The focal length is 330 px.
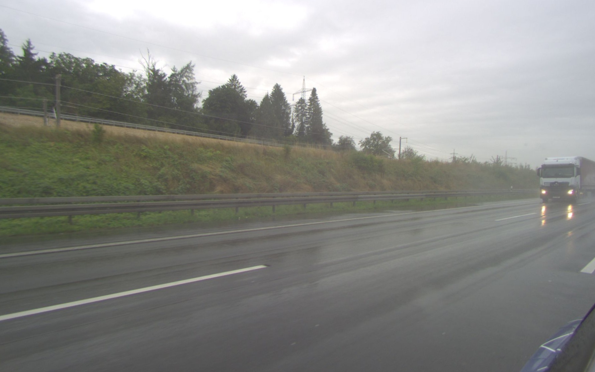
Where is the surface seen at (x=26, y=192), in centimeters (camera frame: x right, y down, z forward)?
(-951, 22, 1131)

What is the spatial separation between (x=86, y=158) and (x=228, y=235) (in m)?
10.1

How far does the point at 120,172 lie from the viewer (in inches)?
564

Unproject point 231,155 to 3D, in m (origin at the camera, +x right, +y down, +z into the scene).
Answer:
(-4.22, -1.84, 20.97)

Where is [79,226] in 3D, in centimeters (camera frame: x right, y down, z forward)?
(-646, 116, 960)

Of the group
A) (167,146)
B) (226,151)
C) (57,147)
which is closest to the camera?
(57,147)

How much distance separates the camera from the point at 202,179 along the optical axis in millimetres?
16895

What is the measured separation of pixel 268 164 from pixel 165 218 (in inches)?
434

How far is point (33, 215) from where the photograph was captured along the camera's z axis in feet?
30.2

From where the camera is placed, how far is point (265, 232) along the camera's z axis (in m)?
9.26

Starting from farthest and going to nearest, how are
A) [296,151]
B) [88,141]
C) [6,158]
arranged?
1. [296,151]
2. [88,141]
3. [6,158]

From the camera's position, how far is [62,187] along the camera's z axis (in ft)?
39.7

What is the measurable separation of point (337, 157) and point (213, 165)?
45.1 ft

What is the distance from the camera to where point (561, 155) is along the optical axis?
3137 cm

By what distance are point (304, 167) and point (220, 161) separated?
6.54 meters

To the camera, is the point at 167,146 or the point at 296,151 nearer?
the point at 167,146

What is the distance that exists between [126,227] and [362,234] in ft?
24.3

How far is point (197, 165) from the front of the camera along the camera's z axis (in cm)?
1736

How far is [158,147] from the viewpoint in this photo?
1833 cm

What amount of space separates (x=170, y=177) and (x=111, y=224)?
17.9ft

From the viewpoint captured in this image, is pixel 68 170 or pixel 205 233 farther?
pixel 68 170

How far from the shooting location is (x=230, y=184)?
692 inches
